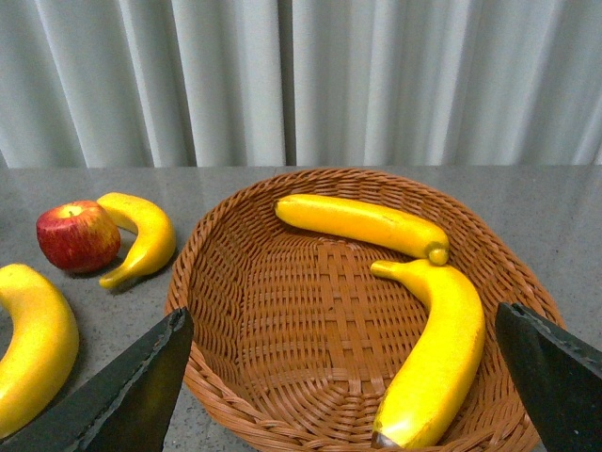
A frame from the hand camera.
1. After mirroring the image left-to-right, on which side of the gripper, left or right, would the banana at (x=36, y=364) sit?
right
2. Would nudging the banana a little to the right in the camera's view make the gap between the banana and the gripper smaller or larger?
smaller
